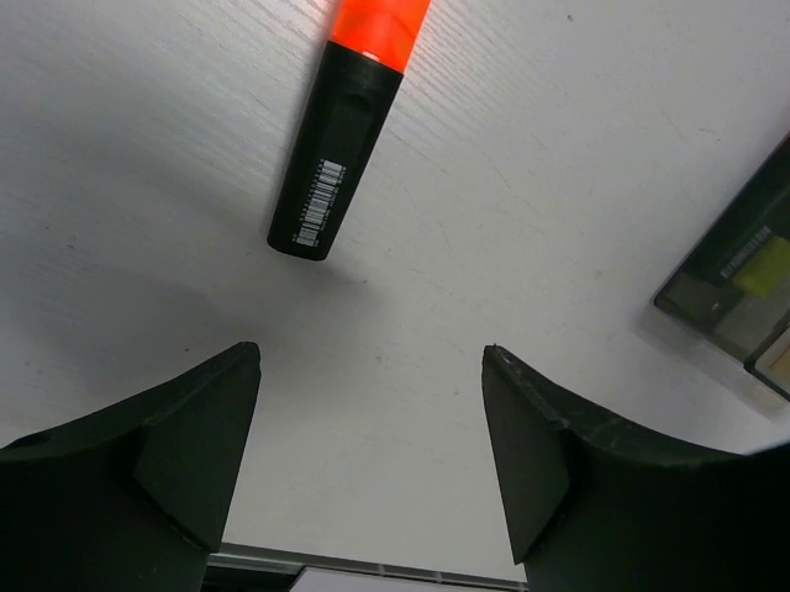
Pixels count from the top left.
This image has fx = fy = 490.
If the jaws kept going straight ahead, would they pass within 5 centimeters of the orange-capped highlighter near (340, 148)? Yes
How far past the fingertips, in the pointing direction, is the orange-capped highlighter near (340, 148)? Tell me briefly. To be level with the orange-capped highlighter near (340, 148), the gripper must still advance 6.3 centimeters.
